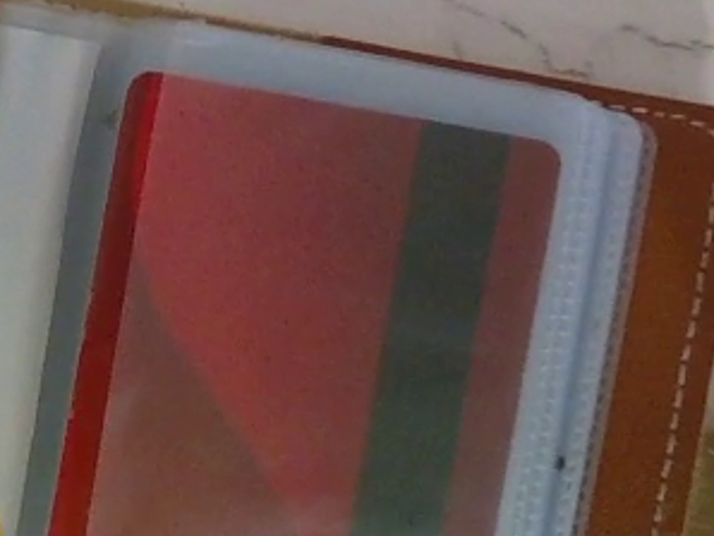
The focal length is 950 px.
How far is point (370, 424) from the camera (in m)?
0.112
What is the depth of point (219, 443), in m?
0.112
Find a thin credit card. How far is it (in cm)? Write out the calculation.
Location: (305, 350)
Endpoints: (71, 402), (504, 475)
Span in pixels = sqrt((504 - 71)^2 + (475 - 402)^2) = 439 px
Real span ≈ 5.2 cm
Depth = focal length * real span / span in pixels = 950 * 5.2 / 439 = 11.3 cm
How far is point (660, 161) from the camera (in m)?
0.117
